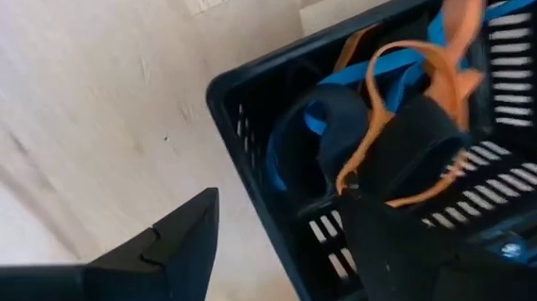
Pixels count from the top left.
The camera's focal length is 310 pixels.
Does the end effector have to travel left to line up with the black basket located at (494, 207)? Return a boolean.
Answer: False
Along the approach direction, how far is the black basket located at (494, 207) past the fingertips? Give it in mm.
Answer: 27 millimetres in the pointing direction.
